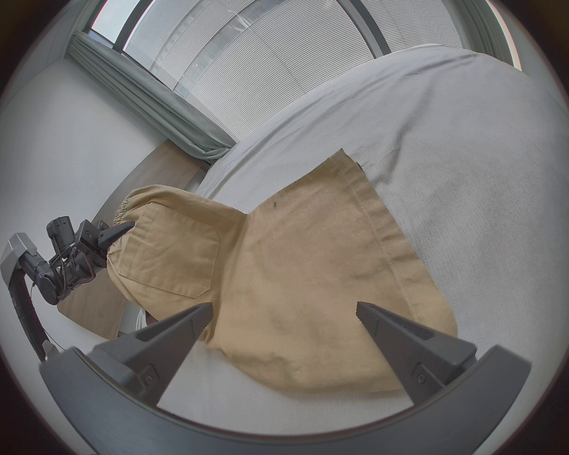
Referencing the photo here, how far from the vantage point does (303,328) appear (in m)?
0.13

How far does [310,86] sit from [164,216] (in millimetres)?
1204

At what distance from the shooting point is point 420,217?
0.369 ft

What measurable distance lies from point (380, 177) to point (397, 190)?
1.11 inches

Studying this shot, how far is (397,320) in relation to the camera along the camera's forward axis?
0.06 meters

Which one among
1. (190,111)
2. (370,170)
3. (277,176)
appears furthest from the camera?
(190,111)

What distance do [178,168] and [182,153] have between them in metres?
0.17

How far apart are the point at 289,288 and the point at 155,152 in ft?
4.62

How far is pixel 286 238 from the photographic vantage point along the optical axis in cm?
20.5

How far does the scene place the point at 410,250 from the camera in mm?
107

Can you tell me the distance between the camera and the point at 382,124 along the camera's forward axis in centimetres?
20.1

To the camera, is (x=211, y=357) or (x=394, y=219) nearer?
(x=394, y=219)

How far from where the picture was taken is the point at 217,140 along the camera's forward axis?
1.10m

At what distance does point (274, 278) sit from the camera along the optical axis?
187 millimetres

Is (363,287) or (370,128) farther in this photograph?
(370,128)

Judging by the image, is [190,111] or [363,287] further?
[190,111]

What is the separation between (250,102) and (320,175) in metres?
1.19

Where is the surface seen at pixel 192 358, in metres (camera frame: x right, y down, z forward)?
(-0.164, 0.233, 0.196)

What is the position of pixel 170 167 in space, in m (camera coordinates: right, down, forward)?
(-0.887, -0.465, 0.982)

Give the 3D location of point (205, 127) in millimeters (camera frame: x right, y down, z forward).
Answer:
(-625, -788, 1003)

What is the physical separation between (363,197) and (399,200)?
0.04 metres

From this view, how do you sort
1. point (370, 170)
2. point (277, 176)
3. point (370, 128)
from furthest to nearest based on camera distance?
point (277, 176) → point (370, 128) → point (370, 170)

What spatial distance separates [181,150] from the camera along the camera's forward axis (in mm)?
1080
